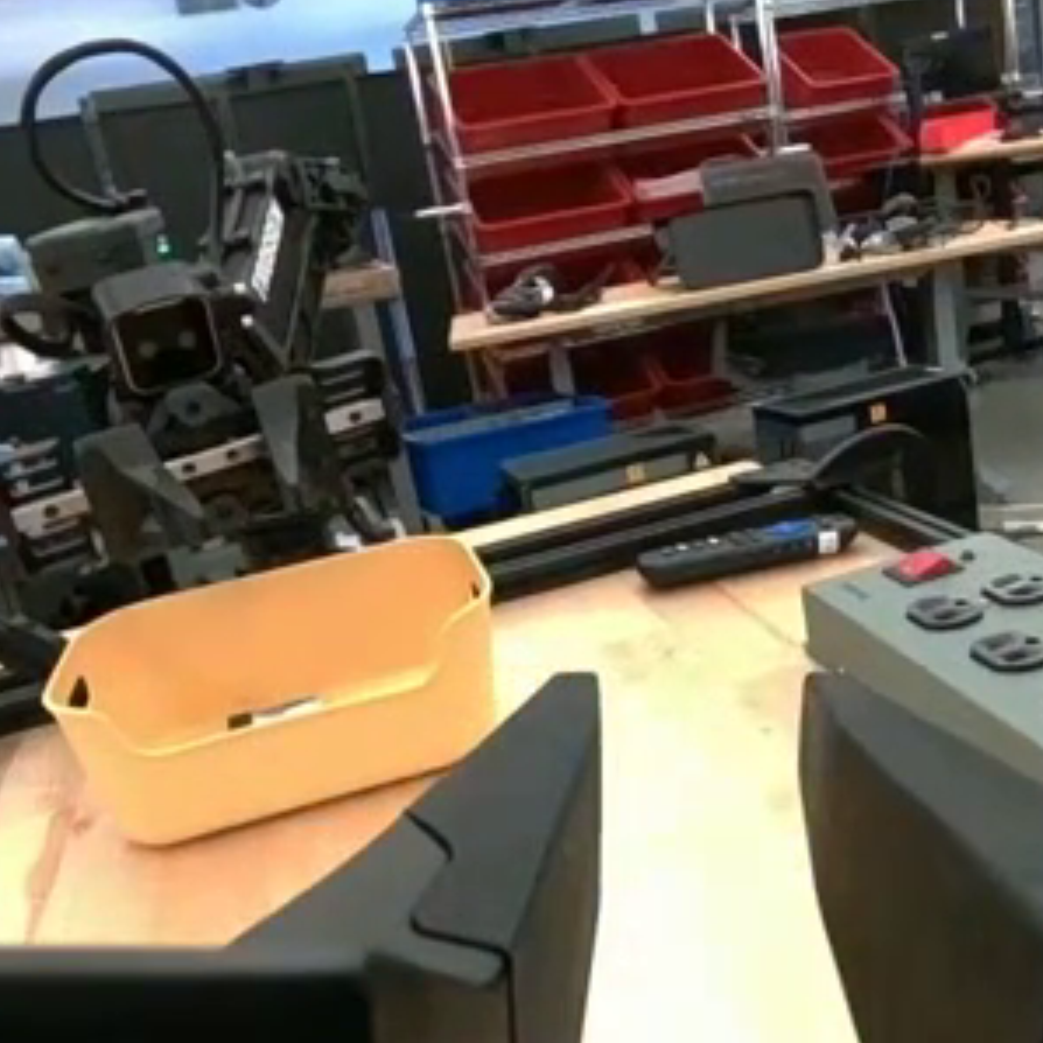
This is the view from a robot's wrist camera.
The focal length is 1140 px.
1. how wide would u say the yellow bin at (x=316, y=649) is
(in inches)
The width of the yellow bin at (x=316, y=649) is 7.3 in.
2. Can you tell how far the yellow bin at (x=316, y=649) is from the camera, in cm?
The distance between the lens and the yellow bin at (x=316, y=649) is 61.2 cm.
